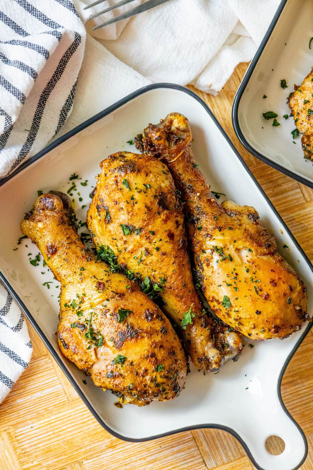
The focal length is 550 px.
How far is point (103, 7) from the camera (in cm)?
31.8
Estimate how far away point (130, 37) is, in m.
0.329
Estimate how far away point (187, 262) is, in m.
0.293
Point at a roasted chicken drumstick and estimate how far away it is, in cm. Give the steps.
Pixel: (230, 246)
Opposite edges: (156, 124), (284, 336)
Apparent span = √((284 − 156)² + (336 − 124)²) = 248 px
Physical span ≈ 13.0 cm
Distance = focal length × physical span ÷ apparent span = 550 × 13.0 ÷ 248 = 28.8 cm
